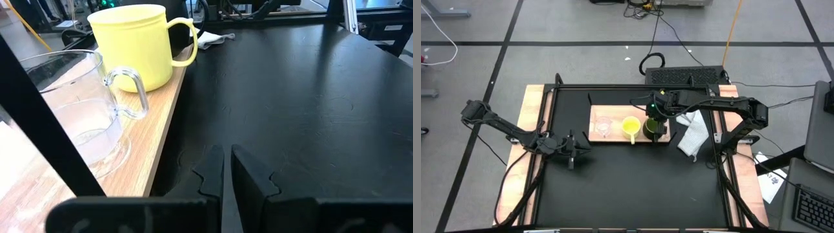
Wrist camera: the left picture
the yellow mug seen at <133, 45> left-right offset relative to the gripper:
Left 3.7 inches.
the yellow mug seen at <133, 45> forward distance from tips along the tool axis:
5.9 inches.
